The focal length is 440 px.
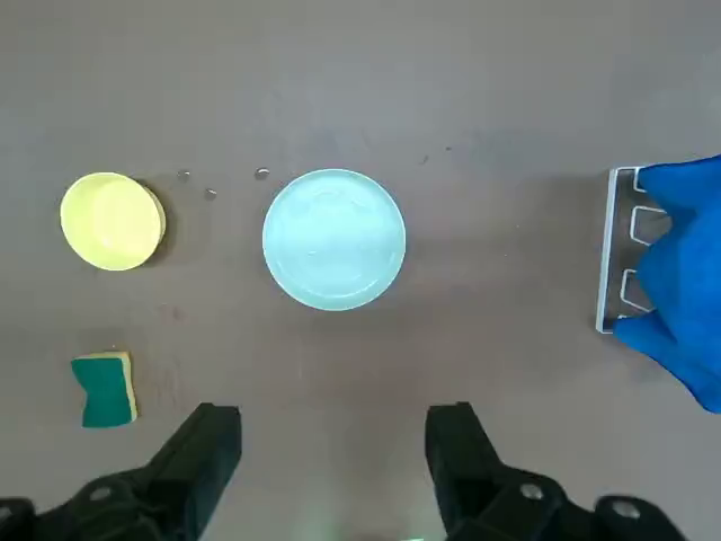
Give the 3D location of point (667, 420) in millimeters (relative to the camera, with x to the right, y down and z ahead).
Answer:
(460, 221, 655)

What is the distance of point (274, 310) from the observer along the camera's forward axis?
59.8 centimetres

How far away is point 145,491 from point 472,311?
1.808 feet

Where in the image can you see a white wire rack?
[619,254]

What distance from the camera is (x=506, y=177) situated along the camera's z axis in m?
0.57

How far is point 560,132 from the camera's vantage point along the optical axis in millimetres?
556

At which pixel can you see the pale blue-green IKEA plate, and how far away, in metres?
[335,237], 0.575 metres

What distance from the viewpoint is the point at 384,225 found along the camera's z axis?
570mm

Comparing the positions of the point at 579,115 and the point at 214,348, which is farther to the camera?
the point at 214,348

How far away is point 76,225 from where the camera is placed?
0.53m

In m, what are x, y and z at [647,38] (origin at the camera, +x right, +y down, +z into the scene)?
(0.349, -0.291, 0.532)

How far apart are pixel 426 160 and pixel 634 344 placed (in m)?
0.35

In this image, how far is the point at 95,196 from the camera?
54.2 cm

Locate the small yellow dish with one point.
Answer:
(110, 220)

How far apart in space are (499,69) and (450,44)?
0.07 meters

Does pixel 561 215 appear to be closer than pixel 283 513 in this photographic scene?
Yes

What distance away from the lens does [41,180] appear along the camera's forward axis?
0.55m

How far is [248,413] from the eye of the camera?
2.074 feet

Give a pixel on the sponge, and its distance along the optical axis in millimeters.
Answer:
[105,389], 598 millimeters

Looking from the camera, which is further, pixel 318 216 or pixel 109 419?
pixel 109 419

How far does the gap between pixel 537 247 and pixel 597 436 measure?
1.036 feet

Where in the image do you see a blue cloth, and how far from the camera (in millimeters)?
(676,272), 451 millimeters
